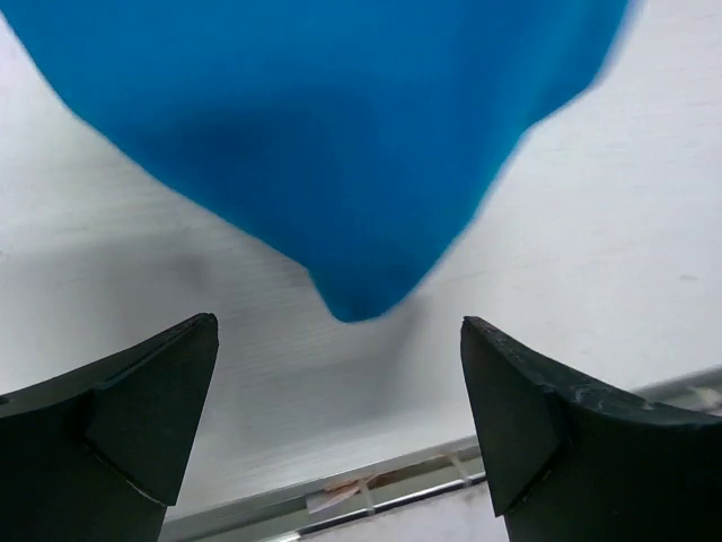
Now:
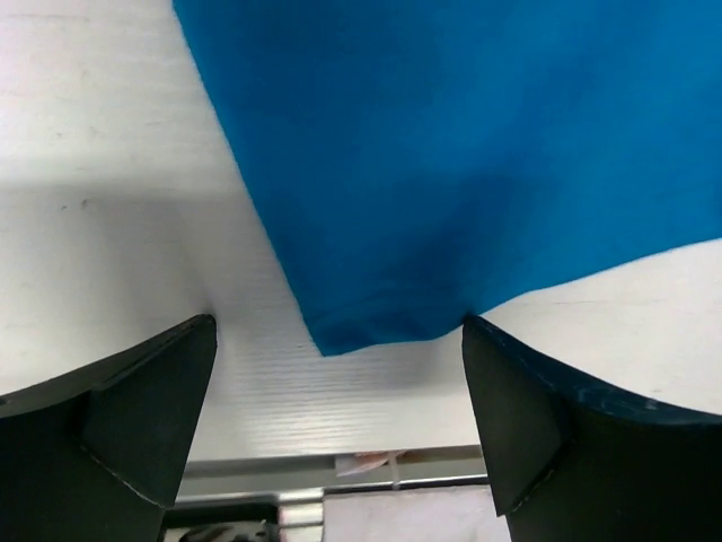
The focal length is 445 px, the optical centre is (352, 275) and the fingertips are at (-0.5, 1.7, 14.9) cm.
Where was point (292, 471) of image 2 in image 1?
[263, 521]
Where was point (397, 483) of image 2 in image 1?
[372, 508]
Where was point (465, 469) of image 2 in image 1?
[439, 479]
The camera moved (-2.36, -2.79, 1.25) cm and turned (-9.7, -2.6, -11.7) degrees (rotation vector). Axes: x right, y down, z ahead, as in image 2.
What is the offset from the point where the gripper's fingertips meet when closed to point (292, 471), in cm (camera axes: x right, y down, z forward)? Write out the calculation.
Match in image 1: (263, 521)
Lens distortion: small
Corrected for the turn = (263, 521) rotated by (9.7, 2.6, 11.7) degrees = (252, 410)
Parallax in y = 410 - 471 = -61 px
Pixels from centre = 410 - 275 = 135 px
Depth = (focal length * move down - pixels from centre * move ahead) / parallax = (445 * (-2.79) - 135 * 1.25) / (-61) = (-1241.55 - 168.75) / (-61) = -1410.3 / (-61) = 23.1 cm
Right of the camera = (x - centre x) * depth / focal length = (292 - 352) * 23.1 / 445 = -3.1 cm
Down from the camera = (y - centre y) * depth / focal length = (471 - 275) * 23.1 / 445 = 10.2 cm
From the fingertips = (right, down, depth) - fingertips = (-3.1, 10.2, 23.1) - (-0.5, 1.7, 14.9) = (-2.6, 8.5, 8.2) cm
Would closing now pinch that exact spot? no
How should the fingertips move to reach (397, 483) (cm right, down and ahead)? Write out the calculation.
Match in image 1: (372, 508)
Lens distortion: small
Corrected for the turn = (372, 508) rotated by (9.7, 2.6, 11.7) degrees = (353, 421)
Parallax in y = 421 - 483 = -62 px
Pixels from centre = 421 - 275 = 146 px
Depth = (focal length * move down - pixels from centre * move ahead) / parallax = (445 * (-2.79) - 146 * 1.25) / (-62) = (-1241.55 - 182.5) / (-62) = -1424.05 / (-62) = 23.0 cm
Right of the camera = (x - centre x) * depth / focal length = (397 - 352) * 23.0 / 445 = 2.3 cm
Down from the camera = (y - centre y) * depth / focal length = (483 - 275) * 23.0 / 445 = 10.8 cm
From the fingertips = (right, down, depth) - fingertips = (2.3, 10.8, 23.0) - (-0.5, 1.7, 14.9) = (2.8, 9.1, 8.1) cm
Would closing now pinch that exact spot? no
